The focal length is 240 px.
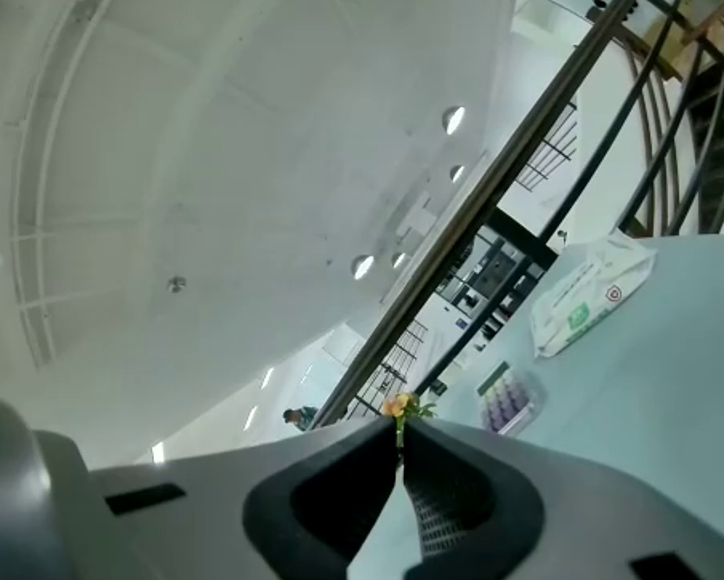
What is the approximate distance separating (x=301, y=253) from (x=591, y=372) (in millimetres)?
4271

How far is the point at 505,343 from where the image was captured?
44.1cm

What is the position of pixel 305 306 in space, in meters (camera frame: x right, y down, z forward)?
(-1.089, 0.315, 4.637)

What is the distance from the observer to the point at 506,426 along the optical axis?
0.766 ft

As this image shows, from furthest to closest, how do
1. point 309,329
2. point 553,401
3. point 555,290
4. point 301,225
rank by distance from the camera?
1. point 309,329
2. point 301,225
3. point 555,290
4. point 553,401

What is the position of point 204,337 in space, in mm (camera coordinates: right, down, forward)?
(-1986, 563, 2816)

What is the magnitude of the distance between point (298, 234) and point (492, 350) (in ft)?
12.29

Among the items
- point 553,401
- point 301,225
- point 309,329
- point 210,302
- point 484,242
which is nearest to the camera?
point 553,401

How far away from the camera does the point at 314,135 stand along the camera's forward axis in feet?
9.60

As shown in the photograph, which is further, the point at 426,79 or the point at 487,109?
the point at 487,109

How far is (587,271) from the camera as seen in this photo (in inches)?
8.96

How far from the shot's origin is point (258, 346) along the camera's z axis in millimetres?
3523

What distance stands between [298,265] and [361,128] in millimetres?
2466

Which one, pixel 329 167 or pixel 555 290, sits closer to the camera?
pixel 555 290

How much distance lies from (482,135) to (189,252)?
5.90m

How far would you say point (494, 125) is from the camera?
13.163ft

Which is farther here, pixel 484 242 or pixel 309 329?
pixel 484 242

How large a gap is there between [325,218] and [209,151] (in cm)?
225.4

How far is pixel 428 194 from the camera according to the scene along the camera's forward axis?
5.64 meters

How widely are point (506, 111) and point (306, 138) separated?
12.016ft

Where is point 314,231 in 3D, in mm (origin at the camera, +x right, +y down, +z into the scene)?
(-814, -993, 4115)

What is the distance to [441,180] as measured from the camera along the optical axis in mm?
5427

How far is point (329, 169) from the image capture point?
3.50 metres
